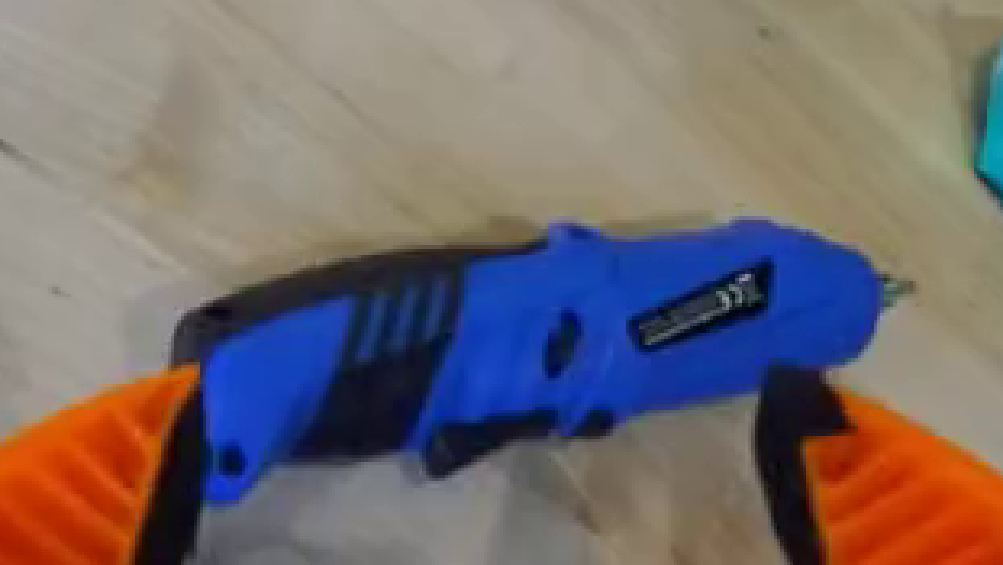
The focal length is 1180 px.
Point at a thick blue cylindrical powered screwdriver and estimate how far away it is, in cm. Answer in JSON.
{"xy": [433, 353], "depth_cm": 26.3}
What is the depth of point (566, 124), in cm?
34.3
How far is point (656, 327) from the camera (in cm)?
28.8
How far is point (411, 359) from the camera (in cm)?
26.1
